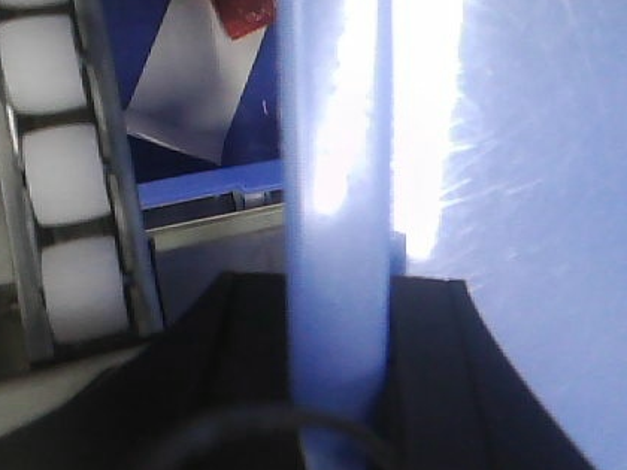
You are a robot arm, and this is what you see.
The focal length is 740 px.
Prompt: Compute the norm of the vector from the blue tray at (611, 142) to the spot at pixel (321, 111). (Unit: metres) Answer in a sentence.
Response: distance from the blue tray at (611, 142) to the spot at pixel (321, 111) is roughly 0.112 m

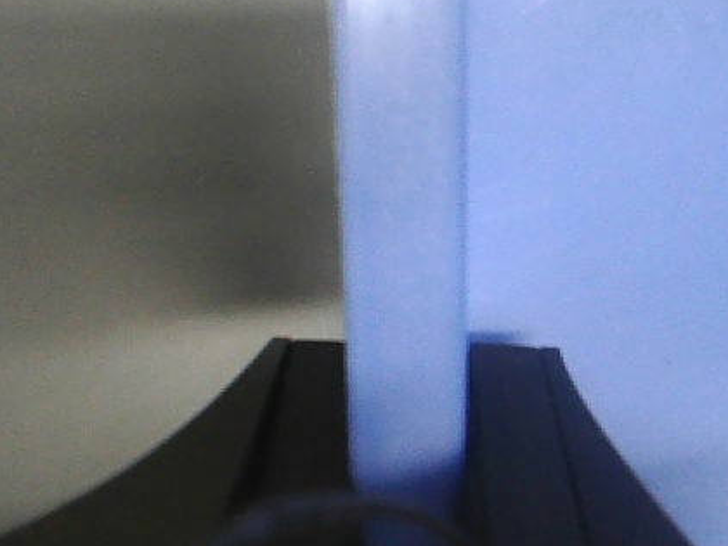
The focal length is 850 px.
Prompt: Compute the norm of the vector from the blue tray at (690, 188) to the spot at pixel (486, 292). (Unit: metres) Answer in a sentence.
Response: distance from the blue tray at (690, 188) to the spot at pixel (486, 292) is roughly 0.038 m

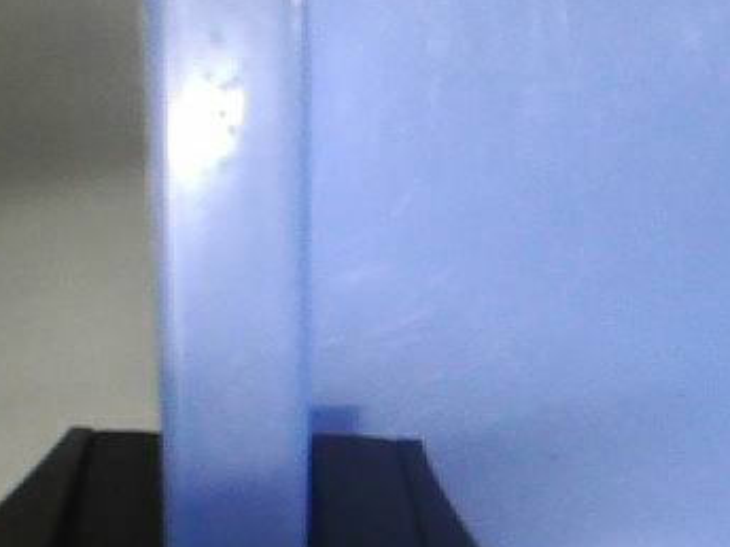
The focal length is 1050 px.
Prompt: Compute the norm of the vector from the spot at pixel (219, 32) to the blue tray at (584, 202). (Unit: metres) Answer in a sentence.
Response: distance from the spot at pixel (219, 32) to the blue tray at (584, 202) is roughly 0.079 m

